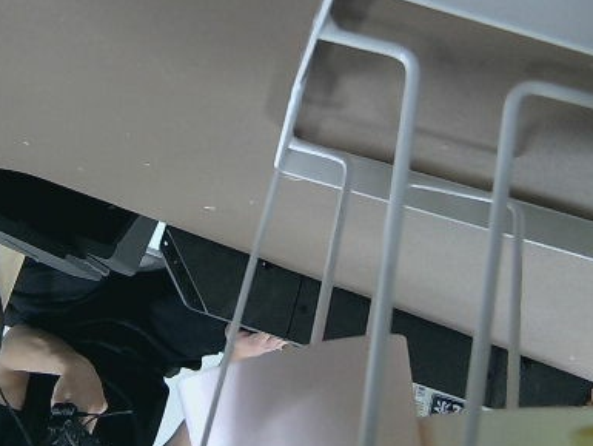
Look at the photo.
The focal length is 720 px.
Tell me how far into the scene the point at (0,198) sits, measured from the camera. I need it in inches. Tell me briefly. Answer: 19.1 in, roughly.
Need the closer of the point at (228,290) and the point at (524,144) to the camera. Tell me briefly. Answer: Looks like the point at (524,144).
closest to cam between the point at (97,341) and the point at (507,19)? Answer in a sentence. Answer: Pretty sure it's the point at (507,19).
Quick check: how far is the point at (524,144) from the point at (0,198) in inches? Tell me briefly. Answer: Around 14.8 in, point to point.
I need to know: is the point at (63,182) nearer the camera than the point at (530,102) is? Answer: no
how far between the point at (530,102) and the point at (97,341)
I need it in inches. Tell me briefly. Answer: Somewhere around 56.9 in.
